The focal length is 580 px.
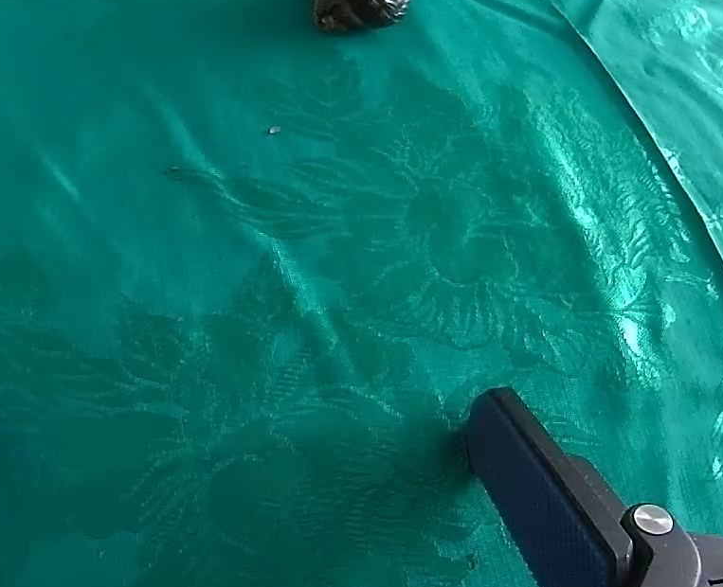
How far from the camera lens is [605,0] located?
229 millimetres

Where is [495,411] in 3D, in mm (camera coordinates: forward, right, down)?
(109, 26, 22)

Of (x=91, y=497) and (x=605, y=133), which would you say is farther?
(x=605, y=133)

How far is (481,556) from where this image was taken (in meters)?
0.109

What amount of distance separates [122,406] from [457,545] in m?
0.073

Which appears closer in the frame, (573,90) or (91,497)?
(91,497)

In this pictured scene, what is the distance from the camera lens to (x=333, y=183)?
146mm

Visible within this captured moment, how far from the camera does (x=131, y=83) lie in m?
0.151

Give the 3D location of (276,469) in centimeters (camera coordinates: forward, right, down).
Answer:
(11.0, -1.5, 3.4)

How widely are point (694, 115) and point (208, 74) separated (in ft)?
0.607

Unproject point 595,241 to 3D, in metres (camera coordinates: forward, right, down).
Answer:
(0.154, 0.066, -0.013)

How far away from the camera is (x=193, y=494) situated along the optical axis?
0.104m

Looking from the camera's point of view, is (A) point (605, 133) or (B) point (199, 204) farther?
(A) point (605, 133)

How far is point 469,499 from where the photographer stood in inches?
4.51

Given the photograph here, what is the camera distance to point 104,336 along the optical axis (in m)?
0.114

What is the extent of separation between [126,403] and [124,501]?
20mm

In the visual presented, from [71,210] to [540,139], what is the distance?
0.135 m

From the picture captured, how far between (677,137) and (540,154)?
0.229ft

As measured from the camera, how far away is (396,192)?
0.149 m

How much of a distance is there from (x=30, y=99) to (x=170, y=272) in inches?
2.88

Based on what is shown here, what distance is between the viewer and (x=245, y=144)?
0.147 m

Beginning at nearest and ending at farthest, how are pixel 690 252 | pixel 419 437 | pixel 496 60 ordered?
pixel 419 437 → pixel 690 252 → pixel 496 60

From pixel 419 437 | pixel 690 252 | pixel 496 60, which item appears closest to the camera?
pixel 419 437
